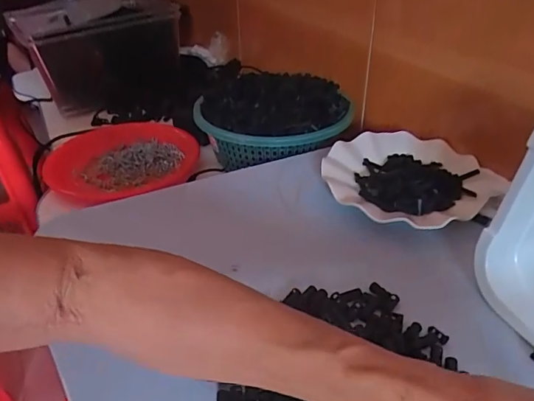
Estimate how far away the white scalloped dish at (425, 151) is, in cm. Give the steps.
Edge pixels: (329, 150), (508, 190)
Actual span: about 21.2 cm
Span in the image = sqrt((508 - 329)^2 + (190 - 150)^2) = 183 px
Focal length: about 440 px
Depth = focal length * actual span / span in the image = 440 * 21.2 / 183 = 51.0 cm
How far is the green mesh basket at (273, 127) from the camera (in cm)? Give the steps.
Edge pixels: (202, 131), (345, 95)
Actual span: about 22.2 cm
Span in the image = sqrt((345 - 202)^2 + (131 - 95)^2) = 147 px
Depth = focal length * actual span / span in the image = 440 * 22.2 / 147 = 66.4 cm
